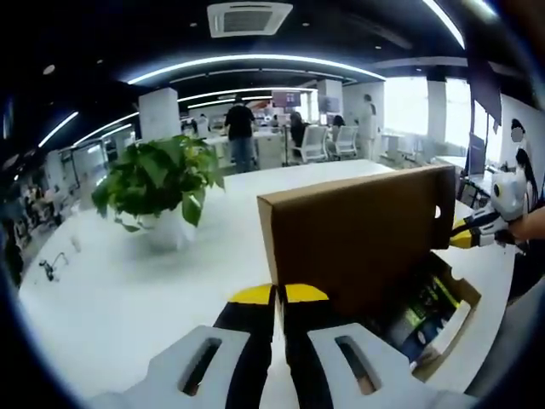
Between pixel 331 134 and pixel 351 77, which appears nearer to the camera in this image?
pixel 331 134

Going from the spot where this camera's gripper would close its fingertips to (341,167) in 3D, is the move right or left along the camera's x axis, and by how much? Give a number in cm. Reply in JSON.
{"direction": "right", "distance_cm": 37.8}

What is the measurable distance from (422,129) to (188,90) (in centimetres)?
725.6

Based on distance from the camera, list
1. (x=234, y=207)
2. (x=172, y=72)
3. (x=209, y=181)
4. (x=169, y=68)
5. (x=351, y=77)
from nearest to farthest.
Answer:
(x=209, y=181) → (x=234, y=207) → (x=169, y=68) → (x=172, y=72) → (x=351, y=77)

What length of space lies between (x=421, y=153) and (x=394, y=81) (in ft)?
8.052

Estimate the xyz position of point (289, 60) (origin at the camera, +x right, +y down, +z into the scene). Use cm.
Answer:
(29.8, -385.1, 375.4)

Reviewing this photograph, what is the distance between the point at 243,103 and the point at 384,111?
14.257 ft

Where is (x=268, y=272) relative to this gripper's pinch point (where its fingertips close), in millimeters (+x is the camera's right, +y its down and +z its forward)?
(-19, 95, 236)

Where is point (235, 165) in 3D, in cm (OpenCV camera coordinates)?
(-69.6, -59.9, 278.1)

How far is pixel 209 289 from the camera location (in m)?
0.316

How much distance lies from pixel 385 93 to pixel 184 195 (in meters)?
6.084

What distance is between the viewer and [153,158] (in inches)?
10.92

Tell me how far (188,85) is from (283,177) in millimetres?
5728

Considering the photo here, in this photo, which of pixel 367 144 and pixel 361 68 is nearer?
pixel 367 144

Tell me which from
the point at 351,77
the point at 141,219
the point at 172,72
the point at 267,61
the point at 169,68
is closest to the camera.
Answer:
the point at 141,219

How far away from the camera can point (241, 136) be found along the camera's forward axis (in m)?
2.593

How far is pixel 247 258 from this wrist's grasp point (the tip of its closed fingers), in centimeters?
29.4

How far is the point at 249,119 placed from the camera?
252.6 cm

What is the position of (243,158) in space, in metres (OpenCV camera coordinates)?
(-0.568, -0.716, 2.759)

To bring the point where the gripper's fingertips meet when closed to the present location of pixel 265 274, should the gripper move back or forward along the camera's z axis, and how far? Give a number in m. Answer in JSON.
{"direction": "forward", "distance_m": 0.230}

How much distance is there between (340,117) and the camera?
121.02 inches

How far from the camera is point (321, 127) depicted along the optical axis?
2549 millimetres

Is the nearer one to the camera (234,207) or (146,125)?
(234,207)

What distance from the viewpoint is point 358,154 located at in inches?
140.16

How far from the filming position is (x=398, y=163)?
391.0 centimetres

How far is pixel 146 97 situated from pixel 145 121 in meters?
0.740

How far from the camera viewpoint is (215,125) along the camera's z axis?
570.8 cm
